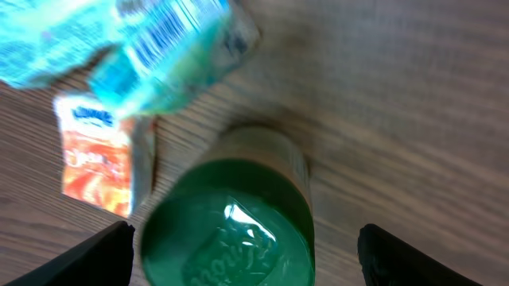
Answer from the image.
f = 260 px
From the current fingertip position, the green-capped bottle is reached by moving 0.8 centimeters to the left, 0.8 centimeters up and 0.7 centimeters back.
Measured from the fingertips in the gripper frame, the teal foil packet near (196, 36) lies 2.2 centimeters to the left, 6.7 centimeters up and 3.7 centimeters forward.
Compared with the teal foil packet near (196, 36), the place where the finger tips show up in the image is lower.
